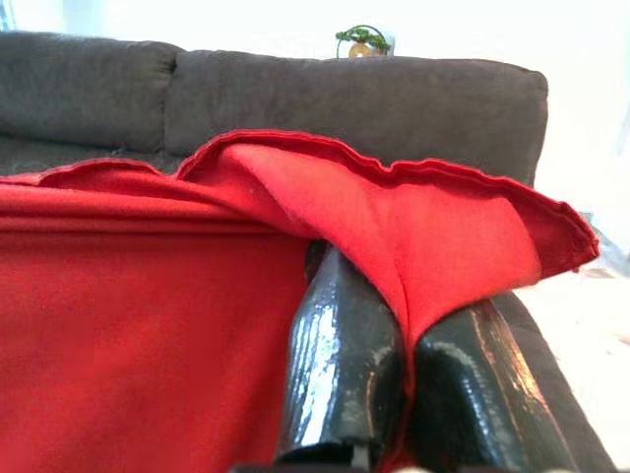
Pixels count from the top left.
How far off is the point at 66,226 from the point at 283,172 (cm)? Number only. 6.3
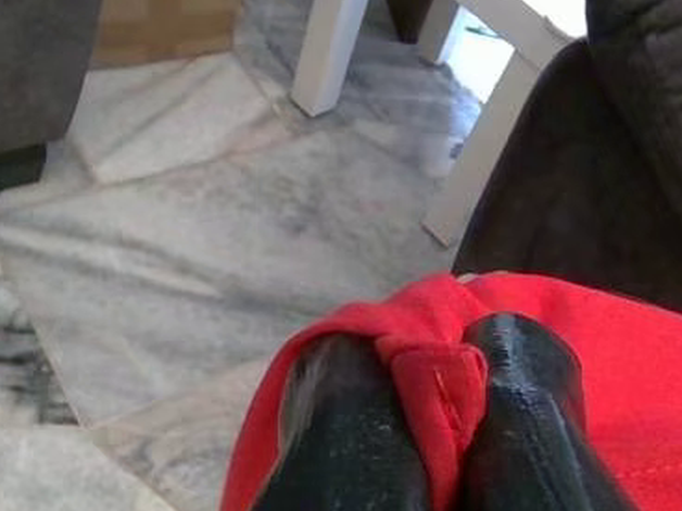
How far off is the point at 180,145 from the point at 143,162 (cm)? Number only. 5.6
